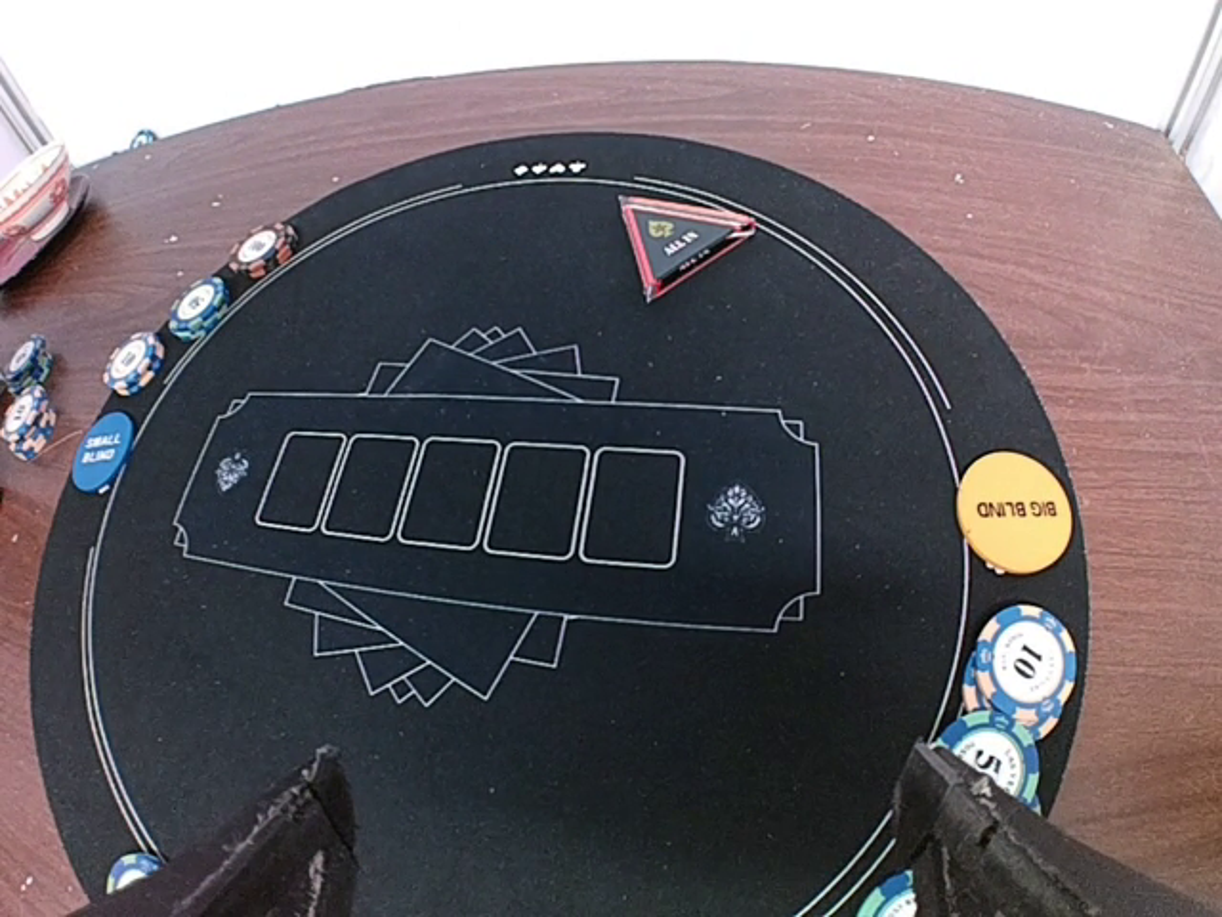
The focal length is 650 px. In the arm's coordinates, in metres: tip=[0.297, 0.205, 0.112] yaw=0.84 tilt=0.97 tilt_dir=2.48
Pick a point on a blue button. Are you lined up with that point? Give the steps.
Blue button: at (107, 444)
Spot straight below the gripper: (668, 807)
Error right in the picture ≈ -0.289 m
Error up in the picture ≈ 0.150 m
Picture right, in the arm's axes = (cos(yaw), sin(yaw)) = (cos(0.84), sin(0.84)) = (0.667, 0.745)
Picture up, in the arm's axes = (-sin(yaw), cos(yaw)) = (-0.745, 0.667)
Move = error right × picture right + error up × picture up = -0.289 × (0.667, 0.745) + 0.150 × (-0.745, 0.667) = (-0.305, -0.115) m
New position = tip + move = (0.297, 0.205) + (-0.305, -0.115) = (-0.008, 0.090) m
Distance to move = √((-0.305)² + (-0.115)²) = 0.326 m
Lined up (within 0.02 m)? 0.326 ≥ 0.02, so no
